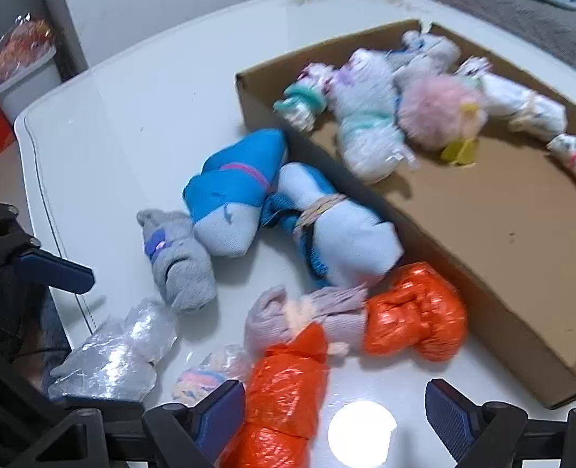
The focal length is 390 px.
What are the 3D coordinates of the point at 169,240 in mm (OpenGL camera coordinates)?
(-70, -3, -227)

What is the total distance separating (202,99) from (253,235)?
19.7 cm

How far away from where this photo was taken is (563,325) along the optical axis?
0.636ft

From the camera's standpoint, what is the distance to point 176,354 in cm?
21.7

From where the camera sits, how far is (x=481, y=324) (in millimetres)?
189

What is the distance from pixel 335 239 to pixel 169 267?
0.094 metres

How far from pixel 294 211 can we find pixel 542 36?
0.920 meters

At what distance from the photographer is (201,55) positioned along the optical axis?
0.426 meters

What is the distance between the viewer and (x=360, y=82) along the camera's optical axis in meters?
0.284

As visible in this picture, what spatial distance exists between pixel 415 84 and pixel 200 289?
21.3 cm

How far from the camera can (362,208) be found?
21.9cm

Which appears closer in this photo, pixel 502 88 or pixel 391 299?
pixel 391 299

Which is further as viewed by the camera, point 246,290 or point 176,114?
point 176,114

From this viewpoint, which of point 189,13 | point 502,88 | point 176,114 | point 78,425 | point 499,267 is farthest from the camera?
point 189,13

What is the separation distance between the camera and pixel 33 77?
3.929 ft

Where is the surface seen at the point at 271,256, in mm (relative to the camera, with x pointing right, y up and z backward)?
(-10, -14, -252)

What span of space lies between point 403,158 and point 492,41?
0.301 m

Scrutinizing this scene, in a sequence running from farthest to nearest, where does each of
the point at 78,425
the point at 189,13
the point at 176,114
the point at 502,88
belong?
1. the point at 189,13
2. the point at 176,114
3. the point at 502,88
4. the point at 78,425

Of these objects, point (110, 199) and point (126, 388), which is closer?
point (126, 388)

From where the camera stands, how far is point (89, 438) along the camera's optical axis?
6.7 cm

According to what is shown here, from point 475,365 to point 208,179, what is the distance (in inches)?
7.56

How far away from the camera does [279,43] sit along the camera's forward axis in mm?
425

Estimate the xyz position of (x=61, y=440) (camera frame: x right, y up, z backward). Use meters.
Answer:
(-0.052, -0.042, -0.068)
